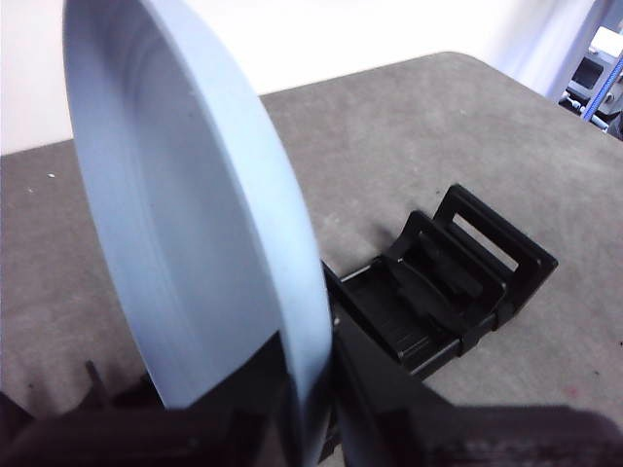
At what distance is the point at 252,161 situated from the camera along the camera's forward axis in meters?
0.09

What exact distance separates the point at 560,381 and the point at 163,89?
1.294ft

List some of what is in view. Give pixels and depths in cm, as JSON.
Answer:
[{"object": "blue plate", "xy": [186, 224], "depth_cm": 18.5}, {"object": "rack", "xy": [458, 282], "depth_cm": 41.2}]

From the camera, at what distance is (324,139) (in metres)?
0.59

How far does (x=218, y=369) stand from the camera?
0.20 m

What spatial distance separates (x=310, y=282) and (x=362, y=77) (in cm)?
69.3

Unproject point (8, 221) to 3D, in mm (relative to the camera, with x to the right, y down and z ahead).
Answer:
(-304, -13, 434)

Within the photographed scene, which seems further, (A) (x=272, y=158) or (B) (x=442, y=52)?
(B) (x=442, y=52)

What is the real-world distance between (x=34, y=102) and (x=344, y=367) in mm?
519

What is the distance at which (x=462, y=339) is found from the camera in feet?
1.24

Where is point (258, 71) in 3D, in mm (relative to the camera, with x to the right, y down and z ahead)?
(-85, -230, 625)

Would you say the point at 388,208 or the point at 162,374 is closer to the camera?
the point at 162,374

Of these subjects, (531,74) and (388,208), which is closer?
(388,208)

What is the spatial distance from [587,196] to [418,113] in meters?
0.26

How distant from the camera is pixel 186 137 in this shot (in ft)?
0.52

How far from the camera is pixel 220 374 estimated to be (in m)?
0.20

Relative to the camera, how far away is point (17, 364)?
1.111 ft

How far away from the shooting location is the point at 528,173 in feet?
1.97
